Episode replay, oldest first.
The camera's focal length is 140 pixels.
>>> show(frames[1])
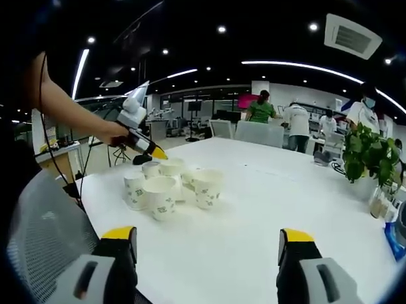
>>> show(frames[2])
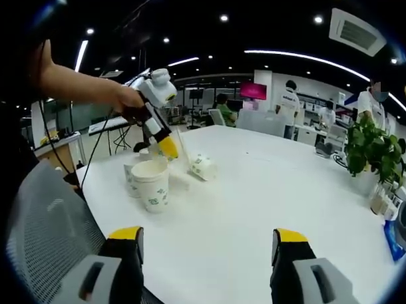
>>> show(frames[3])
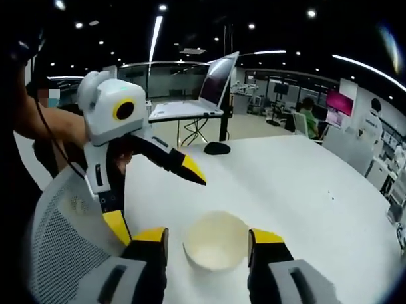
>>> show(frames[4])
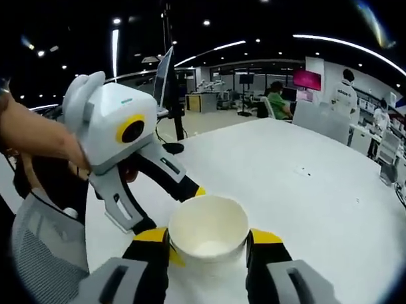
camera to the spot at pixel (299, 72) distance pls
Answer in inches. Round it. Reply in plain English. Somewhere near 73 in.
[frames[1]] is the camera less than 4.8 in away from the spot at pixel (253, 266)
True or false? false
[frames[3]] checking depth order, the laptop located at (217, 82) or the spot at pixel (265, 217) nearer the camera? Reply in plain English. That's the spot at pixel (265, 217).
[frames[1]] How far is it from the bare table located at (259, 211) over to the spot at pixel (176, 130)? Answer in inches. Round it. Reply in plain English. Roughly 201 in in a straight line.
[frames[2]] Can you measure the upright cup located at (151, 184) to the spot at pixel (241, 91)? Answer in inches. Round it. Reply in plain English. It comes to 117 in.
